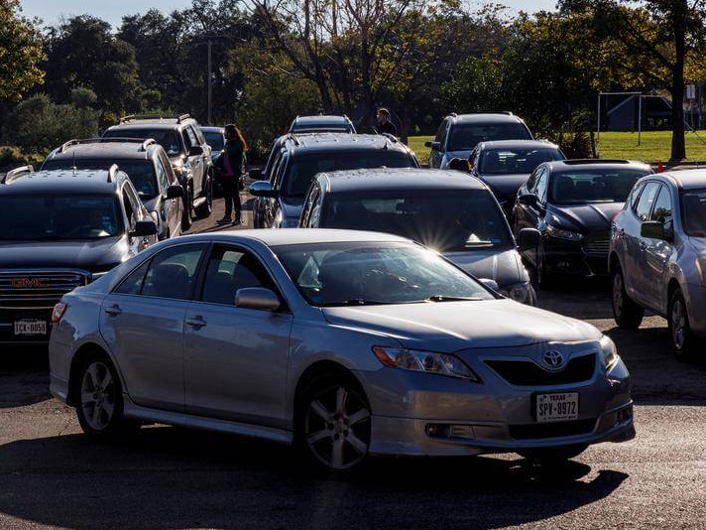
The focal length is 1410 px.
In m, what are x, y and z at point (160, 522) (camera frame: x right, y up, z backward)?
(-0.98, -1.31, -7.13)

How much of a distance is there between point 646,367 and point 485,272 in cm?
186

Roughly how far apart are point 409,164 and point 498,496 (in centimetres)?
1031

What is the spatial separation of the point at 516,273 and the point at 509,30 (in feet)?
144

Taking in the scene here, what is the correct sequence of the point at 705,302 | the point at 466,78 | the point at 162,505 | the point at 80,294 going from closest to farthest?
the point at 162,505
the point at 80,294
the point at 705,302
the point at 466,78

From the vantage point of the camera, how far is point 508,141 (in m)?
25.4

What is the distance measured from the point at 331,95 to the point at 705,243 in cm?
4243

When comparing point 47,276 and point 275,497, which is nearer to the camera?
point 275,497

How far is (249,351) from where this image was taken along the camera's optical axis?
8.51 metres

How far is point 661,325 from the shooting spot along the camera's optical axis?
1582 centimetres

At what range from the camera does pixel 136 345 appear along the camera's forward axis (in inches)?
367

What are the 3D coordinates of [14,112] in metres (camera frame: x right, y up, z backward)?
(-15.65, 7.04, -64.95)

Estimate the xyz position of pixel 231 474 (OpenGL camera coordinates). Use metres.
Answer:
(-0.72, -1.24, -8.34)

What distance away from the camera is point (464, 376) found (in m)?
7.61

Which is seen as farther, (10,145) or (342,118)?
(10,145)

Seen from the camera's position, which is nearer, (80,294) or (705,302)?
(80,294)

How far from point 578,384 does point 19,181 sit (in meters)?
9.43

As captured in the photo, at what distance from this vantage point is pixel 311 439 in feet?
26.6

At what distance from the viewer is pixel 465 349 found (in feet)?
25.1

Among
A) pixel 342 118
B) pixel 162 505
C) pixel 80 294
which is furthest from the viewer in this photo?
pixel 342 118

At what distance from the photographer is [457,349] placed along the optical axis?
7.65m

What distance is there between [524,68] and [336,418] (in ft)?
127

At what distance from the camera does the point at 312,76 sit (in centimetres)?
4605
